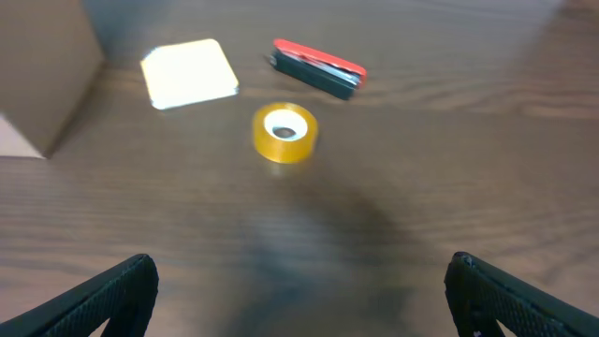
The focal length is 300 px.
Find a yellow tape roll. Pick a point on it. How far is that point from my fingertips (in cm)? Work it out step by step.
Where the fingertips would meet: at (296, 278), depth ≈ 9.5 cm
Yellow tape roll: at (285, 125), depth ≈ 27.3 cm
Ahead = object depth − fingertip depth = 27.3 − 9.5 = 17.8 cm
Right of the fingertips ≈ -1.0 cm
Down from the fingertips ≈ -7.2 cm
Straight-line distance = √(ahead² + right² + down²) = √(17.8² + (-1.0)² + (-7.2)²) = 19.2 cm
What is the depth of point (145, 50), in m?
0.33
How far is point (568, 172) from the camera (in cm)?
28.2
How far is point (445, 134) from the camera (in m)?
0.30
